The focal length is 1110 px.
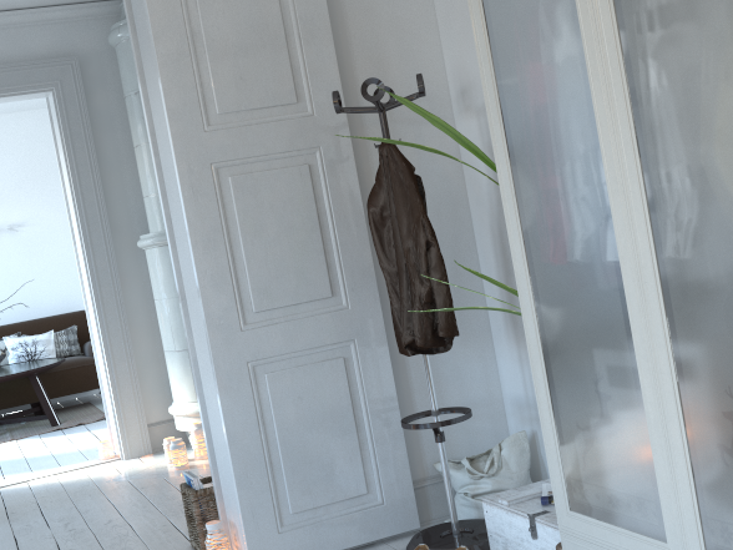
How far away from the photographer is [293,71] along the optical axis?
4.02 meters

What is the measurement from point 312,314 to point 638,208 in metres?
2.06

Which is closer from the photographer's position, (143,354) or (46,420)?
(143,354)

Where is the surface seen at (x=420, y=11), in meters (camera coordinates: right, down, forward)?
(0.21, -1.02, 4.29)

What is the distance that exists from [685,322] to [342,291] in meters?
1.38

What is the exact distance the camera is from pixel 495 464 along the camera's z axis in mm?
4102

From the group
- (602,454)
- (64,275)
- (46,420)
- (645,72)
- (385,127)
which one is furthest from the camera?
(64,275)

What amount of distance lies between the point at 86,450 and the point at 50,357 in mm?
2758

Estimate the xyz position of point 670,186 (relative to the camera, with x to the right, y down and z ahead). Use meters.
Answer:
(1.14, -0.33, 4.22)

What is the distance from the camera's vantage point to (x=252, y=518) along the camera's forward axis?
12.9ft

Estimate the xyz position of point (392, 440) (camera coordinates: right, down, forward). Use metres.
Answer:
(0.09, 0.62, 4.12)

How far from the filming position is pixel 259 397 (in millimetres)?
3949

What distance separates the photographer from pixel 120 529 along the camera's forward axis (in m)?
5.03

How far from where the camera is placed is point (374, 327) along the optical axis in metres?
4.11

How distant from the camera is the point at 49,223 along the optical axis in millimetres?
10538

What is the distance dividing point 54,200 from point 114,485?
16.9 ft

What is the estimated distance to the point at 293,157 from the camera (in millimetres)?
4012

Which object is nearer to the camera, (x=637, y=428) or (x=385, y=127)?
(x=385, y=127)

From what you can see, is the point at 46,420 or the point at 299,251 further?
the point at 46,420

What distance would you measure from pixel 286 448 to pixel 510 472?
2.74ft

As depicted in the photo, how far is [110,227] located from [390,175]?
3486mm

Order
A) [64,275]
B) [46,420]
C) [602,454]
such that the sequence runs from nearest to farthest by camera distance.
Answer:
[602,454] < [46,420] < [64,275]

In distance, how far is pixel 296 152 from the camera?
4.01 metres
